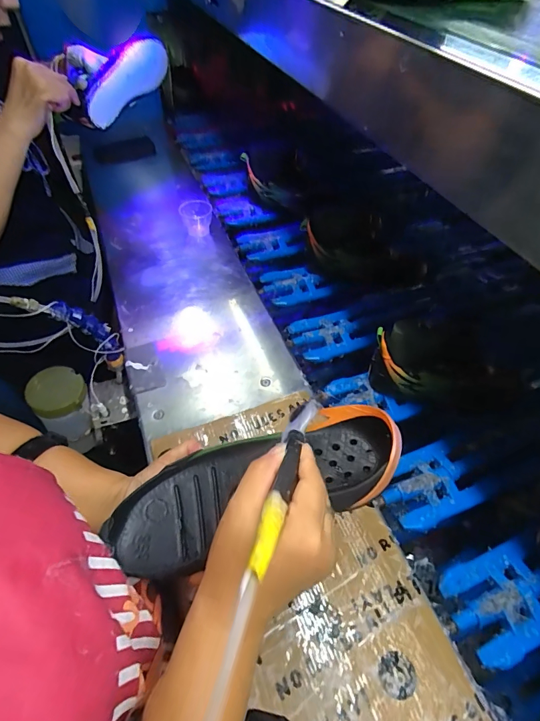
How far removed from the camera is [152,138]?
1.051 meters

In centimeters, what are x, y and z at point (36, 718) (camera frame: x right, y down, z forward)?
(-10.0, 15.4, 16.6)

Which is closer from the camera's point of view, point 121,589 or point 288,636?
point 121,589

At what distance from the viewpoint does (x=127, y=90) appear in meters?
0.711

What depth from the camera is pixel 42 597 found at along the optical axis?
198 mm

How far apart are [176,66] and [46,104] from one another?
733mm

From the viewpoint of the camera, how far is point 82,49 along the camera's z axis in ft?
2.332

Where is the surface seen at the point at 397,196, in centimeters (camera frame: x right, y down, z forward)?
(36.8, -47.0, 111.2)

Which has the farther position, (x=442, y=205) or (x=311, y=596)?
(x=442, y=205)

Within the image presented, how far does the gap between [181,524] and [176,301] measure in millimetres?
440

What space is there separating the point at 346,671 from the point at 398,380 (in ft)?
1.130

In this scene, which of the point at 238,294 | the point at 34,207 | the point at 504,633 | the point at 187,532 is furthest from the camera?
the point at 34,207

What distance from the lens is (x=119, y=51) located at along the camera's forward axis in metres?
0.677

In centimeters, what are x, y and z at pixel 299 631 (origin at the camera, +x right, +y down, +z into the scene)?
(2.9, 26.3, 37.5)

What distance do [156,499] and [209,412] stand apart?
0.638ft

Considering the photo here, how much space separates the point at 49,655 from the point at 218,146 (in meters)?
1.198

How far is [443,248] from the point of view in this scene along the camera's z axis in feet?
2.747

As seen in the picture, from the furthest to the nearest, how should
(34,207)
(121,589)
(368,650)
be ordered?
(34,207) → (368,650) → (121,589)

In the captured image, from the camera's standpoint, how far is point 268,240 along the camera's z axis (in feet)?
2.761

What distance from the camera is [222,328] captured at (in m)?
0.635

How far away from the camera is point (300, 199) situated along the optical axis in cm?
86.1

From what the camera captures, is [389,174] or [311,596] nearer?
[311,596]

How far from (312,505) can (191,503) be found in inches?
5.69
